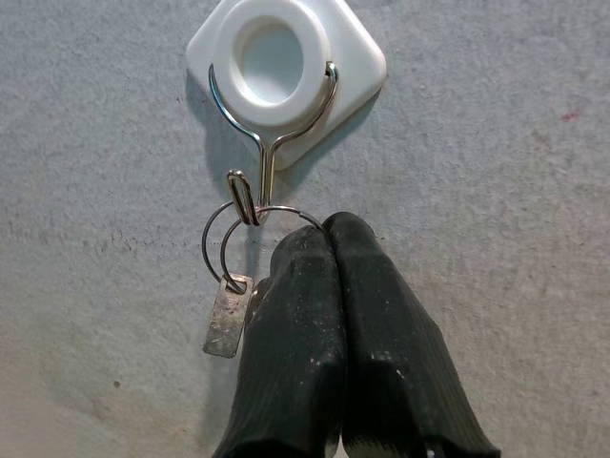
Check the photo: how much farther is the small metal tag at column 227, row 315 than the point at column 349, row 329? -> 0.04 m
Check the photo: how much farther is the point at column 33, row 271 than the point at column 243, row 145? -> 0.05 m
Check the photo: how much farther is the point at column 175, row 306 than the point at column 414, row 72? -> 0.05 m
